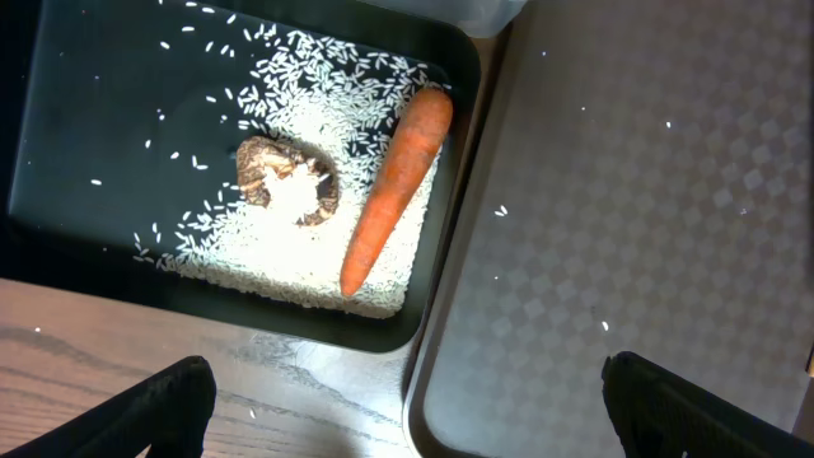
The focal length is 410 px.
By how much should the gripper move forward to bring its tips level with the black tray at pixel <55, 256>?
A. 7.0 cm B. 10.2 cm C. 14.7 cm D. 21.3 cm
C
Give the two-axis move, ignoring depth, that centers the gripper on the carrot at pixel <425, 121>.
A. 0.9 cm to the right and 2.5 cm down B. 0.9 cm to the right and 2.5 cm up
B
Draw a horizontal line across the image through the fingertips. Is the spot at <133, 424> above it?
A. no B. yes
A
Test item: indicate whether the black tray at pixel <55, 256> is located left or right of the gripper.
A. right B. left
B
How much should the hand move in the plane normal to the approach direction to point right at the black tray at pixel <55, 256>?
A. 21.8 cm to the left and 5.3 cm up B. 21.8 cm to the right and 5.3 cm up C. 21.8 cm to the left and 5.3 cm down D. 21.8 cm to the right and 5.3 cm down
C
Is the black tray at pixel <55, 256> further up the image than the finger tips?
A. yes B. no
A
